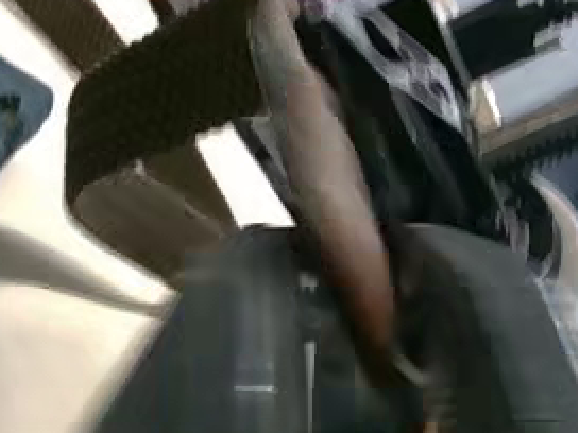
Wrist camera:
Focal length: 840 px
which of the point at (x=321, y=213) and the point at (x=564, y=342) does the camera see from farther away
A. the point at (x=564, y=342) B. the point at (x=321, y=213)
B. the point at (x=321, y=213)

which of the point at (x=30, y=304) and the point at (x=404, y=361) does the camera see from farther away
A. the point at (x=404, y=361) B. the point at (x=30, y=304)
B. the point at (x=30, y=304)

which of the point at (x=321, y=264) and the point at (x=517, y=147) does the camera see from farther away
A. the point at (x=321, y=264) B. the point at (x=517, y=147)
B. the point at (x=517, y=147)

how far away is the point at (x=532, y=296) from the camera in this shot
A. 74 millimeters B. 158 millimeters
A. 74 millimeters

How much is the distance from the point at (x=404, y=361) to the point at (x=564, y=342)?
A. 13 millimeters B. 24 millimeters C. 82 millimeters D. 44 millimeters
B. 24 millimeters

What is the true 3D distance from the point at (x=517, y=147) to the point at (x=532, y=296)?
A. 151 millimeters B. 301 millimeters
A. 151 millimeters

